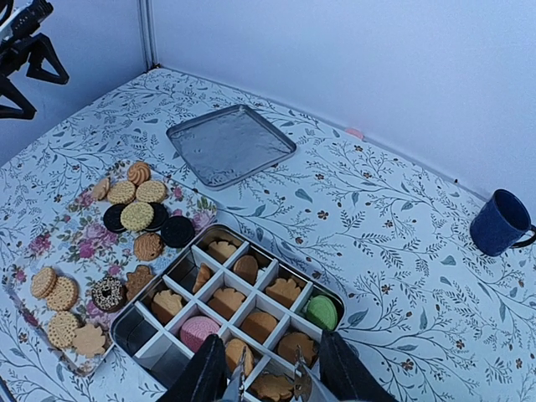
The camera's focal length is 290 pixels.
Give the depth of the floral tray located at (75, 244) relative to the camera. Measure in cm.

34 cm

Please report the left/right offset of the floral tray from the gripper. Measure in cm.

left: 28 cm

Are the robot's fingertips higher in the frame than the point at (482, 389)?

yes

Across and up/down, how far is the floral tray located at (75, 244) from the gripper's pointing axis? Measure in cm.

left: 28 cm, down: 12 cm

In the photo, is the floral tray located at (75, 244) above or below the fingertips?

above

